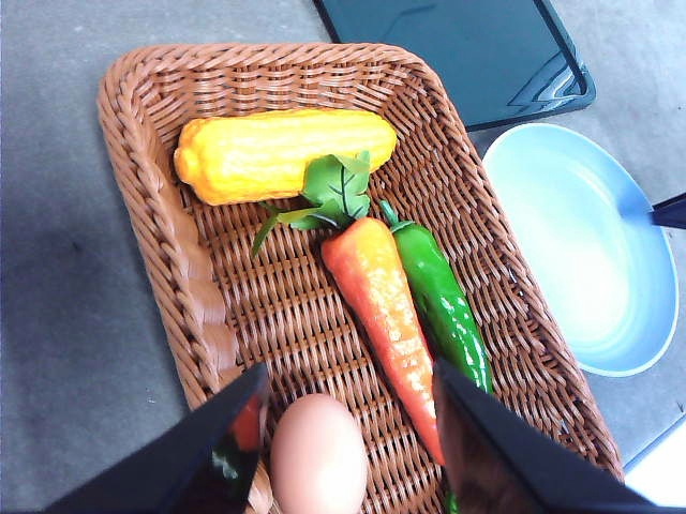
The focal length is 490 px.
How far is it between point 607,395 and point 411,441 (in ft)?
0.587

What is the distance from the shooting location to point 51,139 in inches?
10.25

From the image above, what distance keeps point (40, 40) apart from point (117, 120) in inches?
4.70

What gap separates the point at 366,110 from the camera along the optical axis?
32.0cm

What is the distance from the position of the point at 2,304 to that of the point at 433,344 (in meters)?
0.219

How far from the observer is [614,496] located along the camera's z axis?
2.73 inches

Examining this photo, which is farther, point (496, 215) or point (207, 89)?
point (496, 215)

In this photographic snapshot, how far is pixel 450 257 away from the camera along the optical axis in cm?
30.3

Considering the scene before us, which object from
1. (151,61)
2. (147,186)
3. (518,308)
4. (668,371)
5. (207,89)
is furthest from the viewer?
(668,371)

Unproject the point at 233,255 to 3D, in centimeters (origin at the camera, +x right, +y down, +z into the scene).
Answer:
(-6.7, 0.0, 26.6)

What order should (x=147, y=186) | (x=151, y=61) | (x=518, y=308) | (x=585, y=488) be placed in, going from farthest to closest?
(x=518, y=308) → (x=151, y=61) → (x=147, y=186) → (x=585, y=488)

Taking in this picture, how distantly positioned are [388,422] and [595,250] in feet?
0.806

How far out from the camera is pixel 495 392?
28.8 cm

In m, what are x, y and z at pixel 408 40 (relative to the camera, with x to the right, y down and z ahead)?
(0.042, -0.177, 0.399)

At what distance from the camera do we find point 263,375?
11.7cm

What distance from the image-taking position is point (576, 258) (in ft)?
1.291

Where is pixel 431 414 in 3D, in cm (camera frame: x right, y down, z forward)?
(3.9, 8.4, 25.8)

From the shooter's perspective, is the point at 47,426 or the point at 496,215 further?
the point at 496,215

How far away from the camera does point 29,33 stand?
10.84 inches

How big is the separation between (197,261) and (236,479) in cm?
14.4

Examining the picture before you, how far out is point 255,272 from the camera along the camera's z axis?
0.267m

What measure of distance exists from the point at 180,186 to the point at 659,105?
528 millimetres

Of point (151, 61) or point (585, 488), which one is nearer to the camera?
point (585, 488)
